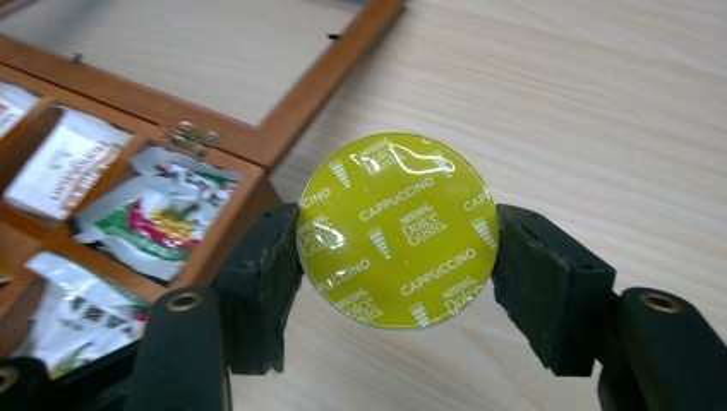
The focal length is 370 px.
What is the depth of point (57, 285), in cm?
15.4
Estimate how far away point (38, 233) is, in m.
0.16
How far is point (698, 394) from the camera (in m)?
0.05
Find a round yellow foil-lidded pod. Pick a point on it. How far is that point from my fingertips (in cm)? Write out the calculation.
Where the fingertips would meet: pixel (392, 234), depth ≈ 11.2 cm
Round yellow foil-lidded pod: pixel (396, 218), depth ≈ 8.3 cm
Ahead = object depth − fingertip depth = 8.3 − 11.2 = -2.9 cm
Right of the fingertips ≈ -0.1 cm
Down from the fingertips ≈ -0.6 cm
Distance = √(ahead² + right² + down²) = √((-2.9)² + (-0.1)² + (-0.6)²) = 3.0 cm
